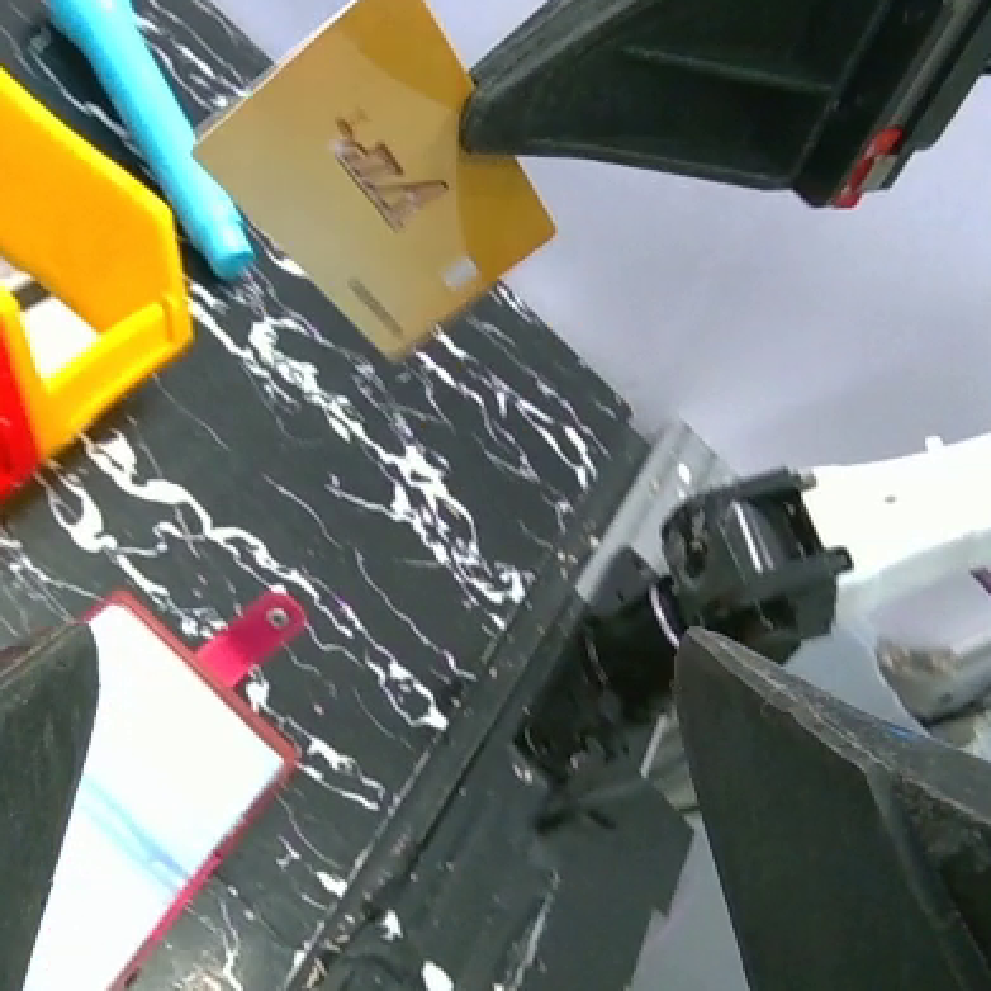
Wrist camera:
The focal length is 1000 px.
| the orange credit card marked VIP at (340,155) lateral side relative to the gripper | left |
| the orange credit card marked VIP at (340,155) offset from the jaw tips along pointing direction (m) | 0.108 |
